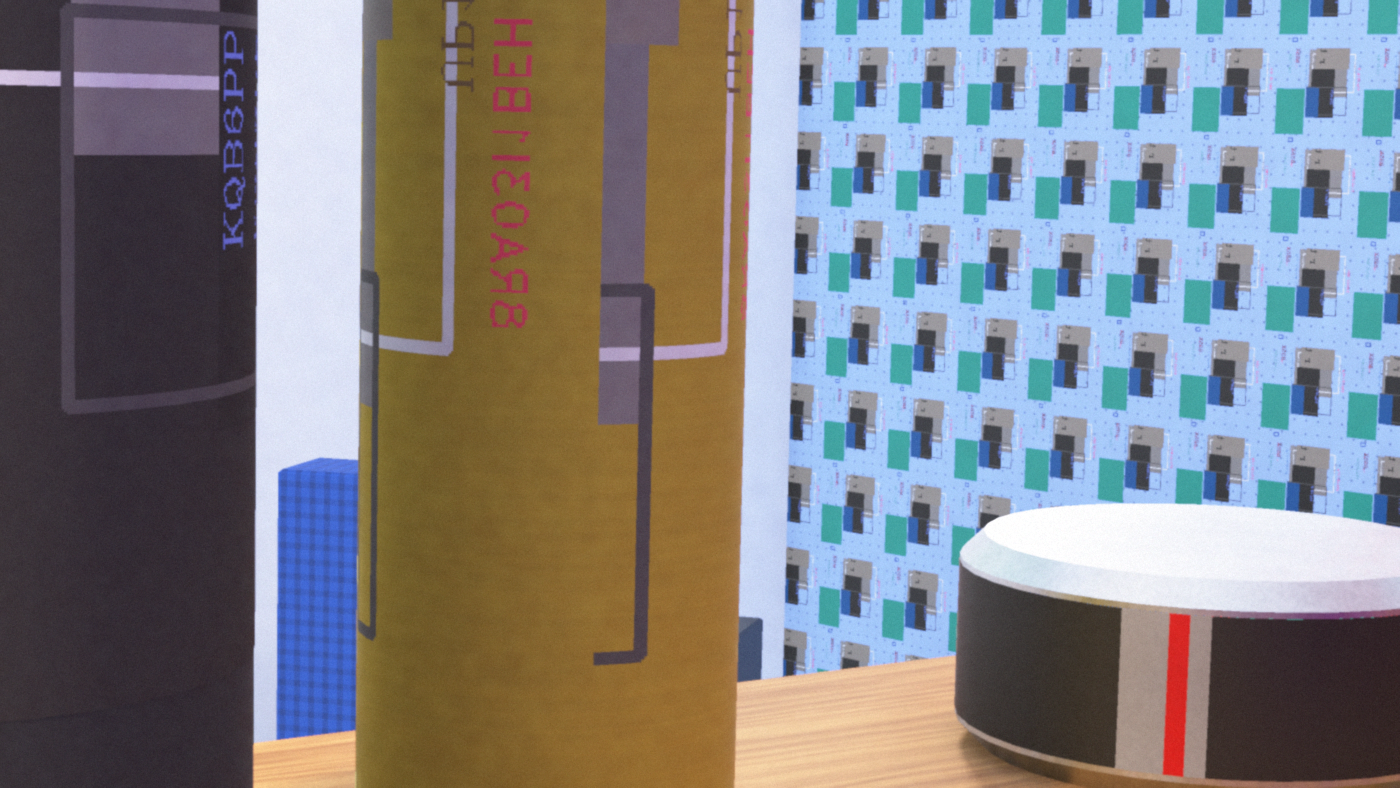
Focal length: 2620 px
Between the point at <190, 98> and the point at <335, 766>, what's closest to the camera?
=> point at <190, 98>
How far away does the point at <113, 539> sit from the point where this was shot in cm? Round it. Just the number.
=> 28
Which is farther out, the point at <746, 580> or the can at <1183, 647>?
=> point at <746, 580>
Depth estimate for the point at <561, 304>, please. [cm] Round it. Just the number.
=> 33
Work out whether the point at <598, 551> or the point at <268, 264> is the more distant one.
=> point at <268, 264>
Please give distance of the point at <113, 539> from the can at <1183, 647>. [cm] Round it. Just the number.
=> 18
